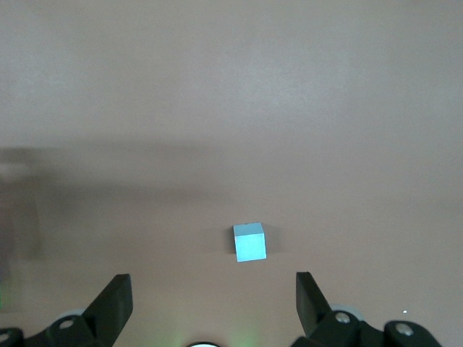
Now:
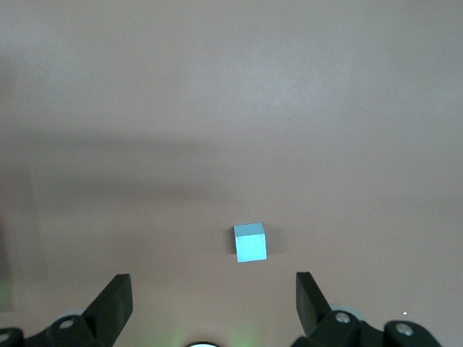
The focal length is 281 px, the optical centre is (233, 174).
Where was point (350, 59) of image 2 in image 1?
[347, 59]
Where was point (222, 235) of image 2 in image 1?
[222, 235]
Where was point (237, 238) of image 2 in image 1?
[237, 237]
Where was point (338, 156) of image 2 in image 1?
[336, 155]
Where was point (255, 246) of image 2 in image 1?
[254, 246]
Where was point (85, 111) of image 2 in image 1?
[84, 113]
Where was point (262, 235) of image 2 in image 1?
[262, 234]
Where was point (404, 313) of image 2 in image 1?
[404, 312]
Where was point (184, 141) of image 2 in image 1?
[183, 141]
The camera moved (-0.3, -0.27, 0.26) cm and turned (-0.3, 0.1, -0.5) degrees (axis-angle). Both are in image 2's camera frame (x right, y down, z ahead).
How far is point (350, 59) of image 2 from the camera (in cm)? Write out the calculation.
Same point in image 1: (347, 59)
Lens distortion: small
With the camera's turn undone = (347, 59) rotated by (0.3, -0.1, 0.5) degrees = (348, 58)
Disparity in x = 348 - 350 = -2 px, too small to triangulate
Estimated depth ≈ 55.1 cm
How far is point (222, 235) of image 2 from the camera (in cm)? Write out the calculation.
Same point in image 1: (222, 235)
Lens distortion: small
With the camera's turn undone = (222, 235) rotated by (0.3, -0.1, 0.5) degrees = (221, 233)
Disparity in y = 233 - 235 = -2 px, too small to triangulate
Estimated depth ≈ 63.5 cm
